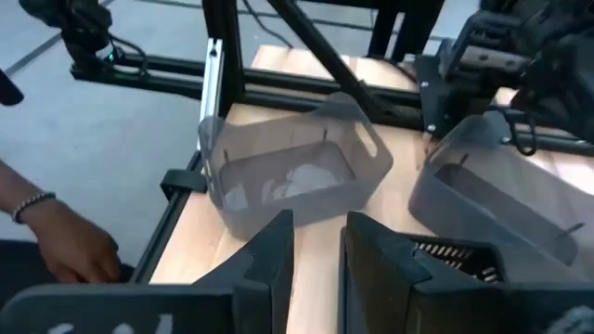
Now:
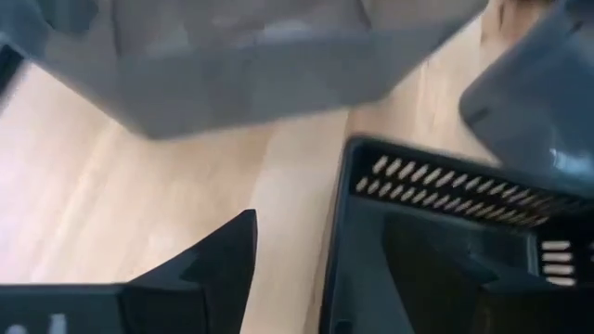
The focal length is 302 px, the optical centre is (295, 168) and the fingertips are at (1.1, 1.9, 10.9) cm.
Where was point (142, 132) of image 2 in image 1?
[242, 236]
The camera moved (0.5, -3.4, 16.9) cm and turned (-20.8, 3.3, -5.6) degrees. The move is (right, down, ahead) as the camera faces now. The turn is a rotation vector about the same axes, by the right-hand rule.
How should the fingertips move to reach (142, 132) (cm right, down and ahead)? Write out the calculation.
In image 1: (242, 236)
Lens distortion: small
Without the rotation = (242, 236) rotated by (20.8, -3.3, 5.6) degrees = (223, 119)
Shift in x = 223 − 142 = 81 px
Pixels from centre = 223 − 295 = -72 px
Depth = (focal length × move right − pixels from centre × move ahead) / shift = (302 × 0.5 − (-72) × 16.9) / 81 = (151 − (-1216.8)) / 81 = 1367.8 / 81 = 16.9 cm
Right of the camera = (x − centre x) × depth / focal length = (142 − 295) × 16.9 / 302 = -8.6 cm
Down from the camera = (y − centre y) × depth / focal length = (132 − 168) × 16.9 / 302 = -2.0 cm
Offset = (right, down, depth) − fingertips = (-8.6, -2.0, 16.9) − (1.1, 1.9, 10.9) = (-9.7, -3.9, 6.0) cm
Between the fingers? no
